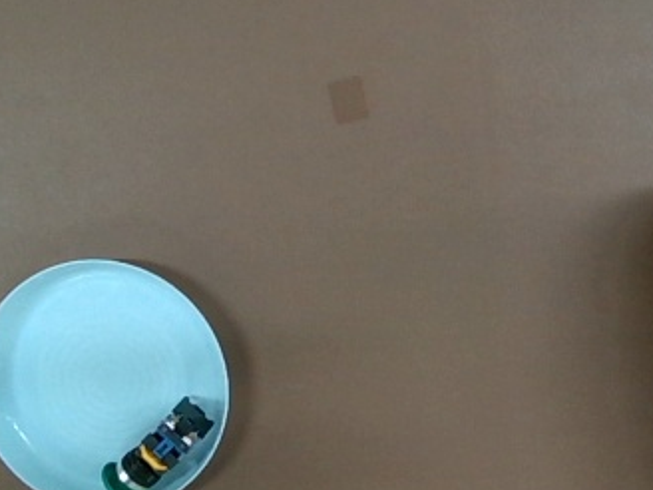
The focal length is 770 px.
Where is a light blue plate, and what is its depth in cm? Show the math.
Position in the image: (98, 345)
Edges: (9, 294), (194, 479)
Apparent size = √((194 − 9)² + (479 − 294)²) = 262 px
True size ≈ 18.7 cm
Distance from the camera = focal length × true size / apparent size = 770 × 18.7 / 262 = 55.0 cm
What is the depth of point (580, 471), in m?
0.557
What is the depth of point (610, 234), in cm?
53.8
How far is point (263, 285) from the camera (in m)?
0.554
